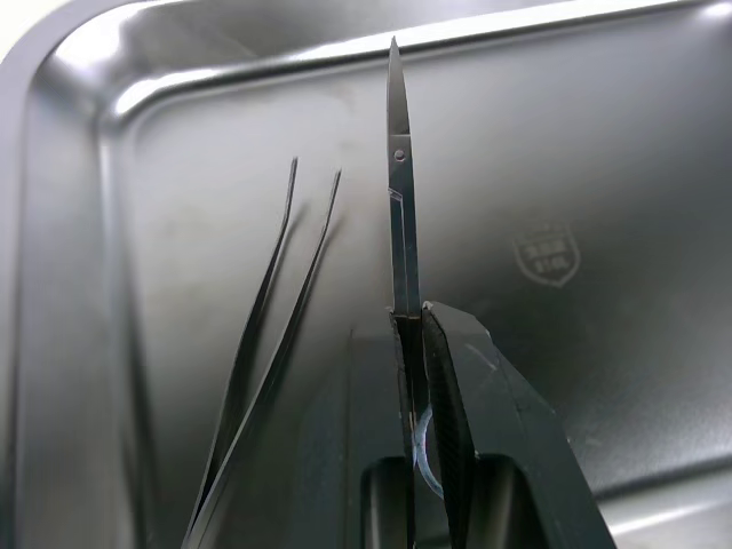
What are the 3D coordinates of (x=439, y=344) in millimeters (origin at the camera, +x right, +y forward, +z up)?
(13, 81, -13)

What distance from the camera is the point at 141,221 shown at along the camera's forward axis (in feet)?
0.489

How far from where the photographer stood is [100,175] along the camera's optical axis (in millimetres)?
156

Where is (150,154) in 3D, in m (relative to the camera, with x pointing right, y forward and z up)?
(-0.077, 0.159, 0.042)

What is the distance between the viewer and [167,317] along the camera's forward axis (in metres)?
0.134

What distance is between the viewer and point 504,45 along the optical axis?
0.606ft

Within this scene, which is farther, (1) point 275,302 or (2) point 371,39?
(2) point 371,39

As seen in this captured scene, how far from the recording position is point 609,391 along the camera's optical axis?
12.6 cm

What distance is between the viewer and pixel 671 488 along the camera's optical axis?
11.7 centimetres

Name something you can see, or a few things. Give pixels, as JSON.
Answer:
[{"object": "metal tray", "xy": [596, 149]}]

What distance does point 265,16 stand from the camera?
163 millimetres

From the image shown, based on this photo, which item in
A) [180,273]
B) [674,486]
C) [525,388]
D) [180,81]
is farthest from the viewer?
[180,81]

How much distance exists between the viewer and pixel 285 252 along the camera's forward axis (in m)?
0.150

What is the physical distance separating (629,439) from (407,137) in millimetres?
99

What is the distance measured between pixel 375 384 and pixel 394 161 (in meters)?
0.059

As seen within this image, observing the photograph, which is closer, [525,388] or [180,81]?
[525,388]

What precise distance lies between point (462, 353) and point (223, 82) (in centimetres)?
14.6

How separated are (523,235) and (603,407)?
5.8 cm
